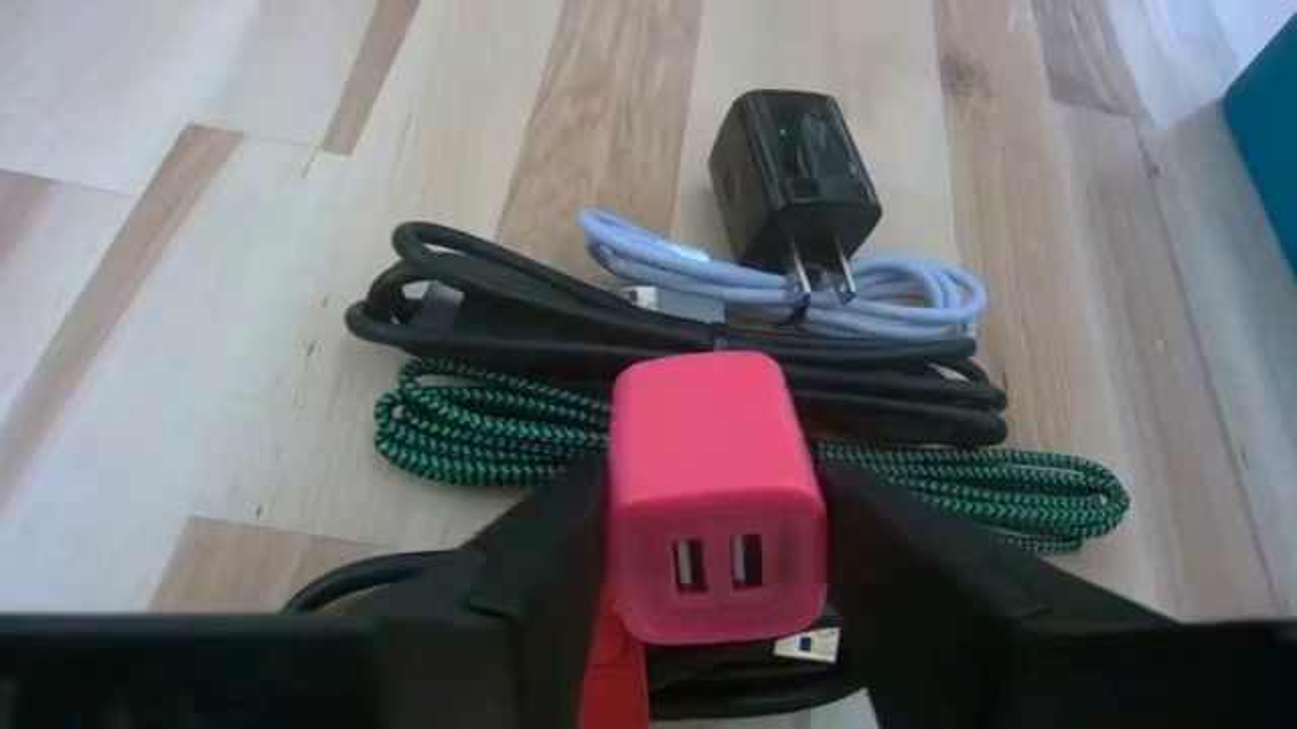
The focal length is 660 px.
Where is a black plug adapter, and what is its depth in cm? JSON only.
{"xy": [795, 171], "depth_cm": 16.1}
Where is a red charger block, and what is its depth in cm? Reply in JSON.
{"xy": [714, 493], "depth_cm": 9.3}
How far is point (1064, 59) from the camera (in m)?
0.25
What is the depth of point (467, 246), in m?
0.15
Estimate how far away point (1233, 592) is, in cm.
16.4
